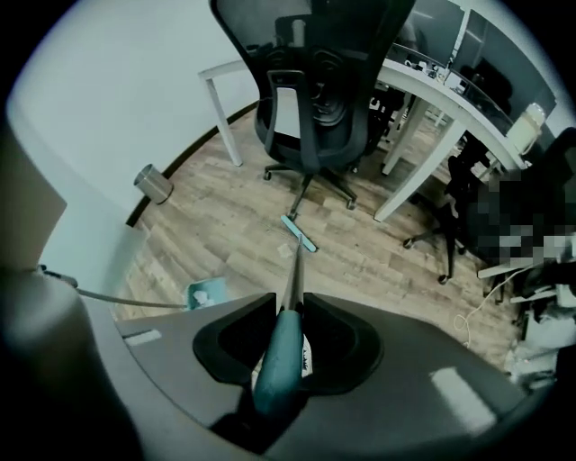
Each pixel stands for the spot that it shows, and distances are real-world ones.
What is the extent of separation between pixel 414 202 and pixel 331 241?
769 mm

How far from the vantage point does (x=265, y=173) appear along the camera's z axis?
2.924 feet

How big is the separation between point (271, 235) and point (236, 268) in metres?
0.27

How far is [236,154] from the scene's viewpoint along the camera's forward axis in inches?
36.16

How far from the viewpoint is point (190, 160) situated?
43.94 inches

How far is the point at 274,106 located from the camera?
13.80 inches

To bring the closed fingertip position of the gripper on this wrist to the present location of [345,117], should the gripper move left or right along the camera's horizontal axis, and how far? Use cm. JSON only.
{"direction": "right", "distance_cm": 17.7}

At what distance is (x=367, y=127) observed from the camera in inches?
13.12

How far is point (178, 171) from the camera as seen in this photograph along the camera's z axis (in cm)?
106.4

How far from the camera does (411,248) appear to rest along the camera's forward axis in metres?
0.69

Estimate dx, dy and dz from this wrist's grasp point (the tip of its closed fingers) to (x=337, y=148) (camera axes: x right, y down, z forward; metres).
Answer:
(0.162, -0.319, 0.298)

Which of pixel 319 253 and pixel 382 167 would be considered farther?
pixel 382 167

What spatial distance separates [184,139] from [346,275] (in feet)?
5.92

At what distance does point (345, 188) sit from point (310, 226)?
0.984ft

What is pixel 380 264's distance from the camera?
668 mm

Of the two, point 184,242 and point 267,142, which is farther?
point 184,242

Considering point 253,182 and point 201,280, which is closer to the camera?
point 201,280

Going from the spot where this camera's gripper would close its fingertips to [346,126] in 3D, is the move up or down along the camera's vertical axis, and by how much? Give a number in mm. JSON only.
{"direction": "up", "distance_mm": 379}

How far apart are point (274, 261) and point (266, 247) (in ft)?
0.30

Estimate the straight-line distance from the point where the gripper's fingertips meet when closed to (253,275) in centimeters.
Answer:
63.0

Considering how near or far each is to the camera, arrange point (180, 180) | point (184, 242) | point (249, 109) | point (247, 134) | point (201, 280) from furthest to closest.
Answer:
1. point (249, 109)
2. point (247, 134)
3. point (180, 180)
4. point (184, 242)
5. point (201, 280)

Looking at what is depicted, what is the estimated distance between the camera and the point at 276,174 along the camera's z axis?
3.124 feet

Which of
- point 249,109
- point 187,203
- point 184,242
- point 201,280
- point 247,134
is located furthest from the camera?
point 249,109

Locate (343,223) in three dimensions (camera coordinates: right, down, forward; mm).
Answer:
(307, -21, 776)

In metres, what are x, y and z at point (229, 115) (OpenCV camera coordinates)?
(-0.769, -1.371, 1.291)

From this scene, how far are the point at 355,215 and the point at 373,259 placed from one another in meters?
0.29

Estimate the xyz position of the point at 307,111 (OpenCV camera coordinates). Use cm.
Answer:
(4.5, -33.4, 31.7)
